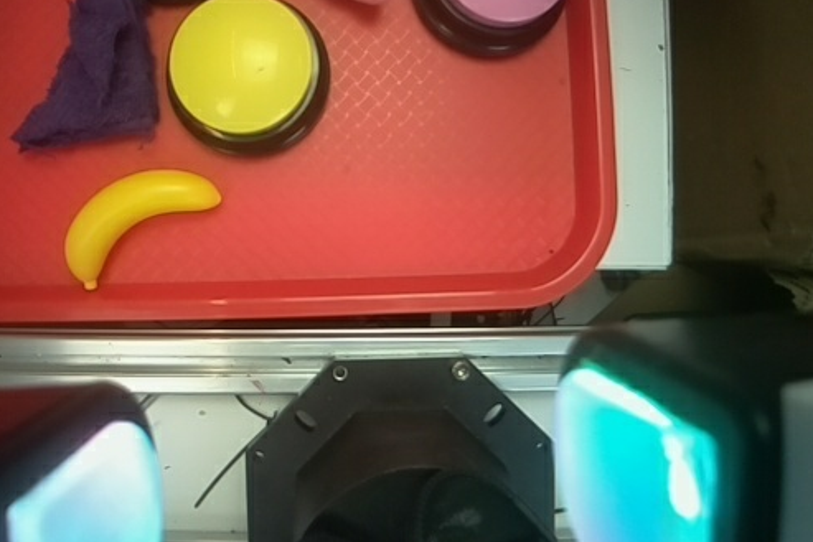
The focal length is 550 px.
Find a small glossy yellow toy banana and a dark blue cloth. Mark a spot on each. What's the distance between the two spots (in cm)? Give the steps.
Small glossy yellow toy banana: at (136, 218), depth ≈ 28.0 cm
Dark blue cloth: at (91, 58), depth ≈ 26.9 cm
Difference across the image ≈ 8.3 cm
Depth difference = 28.0 - 26.9 = 1.1 cm
Total distance = sqrt(difference across the image^2 + depth difference^2) = sqrt(8.3^2 + 1.1^2) = 8.4 cm
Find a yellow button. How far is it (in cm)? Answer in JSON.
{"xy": [246, 71], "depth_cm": 26.4}
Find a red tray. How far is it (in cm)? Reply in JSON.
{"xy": [437, 214], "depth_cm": 30.1}
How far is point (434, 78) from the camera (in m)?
0.303
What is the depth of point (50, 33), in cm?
29.7
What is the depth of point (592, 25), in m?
0.298
